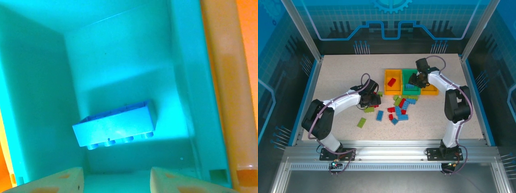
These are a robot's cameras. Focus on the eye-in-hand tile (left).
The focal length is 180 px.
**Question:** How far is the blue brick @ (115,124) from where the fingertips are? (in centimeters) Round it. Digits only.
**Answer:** 4

